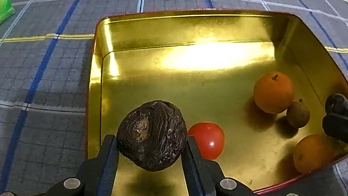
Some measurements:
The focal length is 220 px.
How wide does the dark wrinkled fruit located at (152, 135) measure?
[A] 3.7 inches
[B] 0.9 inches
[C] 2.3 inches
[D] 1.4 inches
[D] 1.4 inches
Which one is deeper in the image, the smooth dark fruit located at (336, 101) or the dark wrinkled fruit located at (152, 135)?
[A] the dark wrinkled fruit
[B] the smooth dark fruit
[B] the smooth dark fruit
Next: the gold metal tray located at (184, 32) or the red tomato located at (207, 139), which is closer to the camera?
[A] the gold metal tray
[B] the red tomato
[B] the red tomato
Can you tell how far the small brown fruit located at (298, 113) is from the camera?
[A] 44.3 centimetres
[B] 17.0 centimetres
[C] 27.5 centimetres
[B] 17.0 centimetres
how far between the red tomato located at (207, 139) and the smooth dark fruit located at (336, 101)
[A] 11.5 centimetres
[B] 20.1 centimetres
[A] 11.5 centimetres
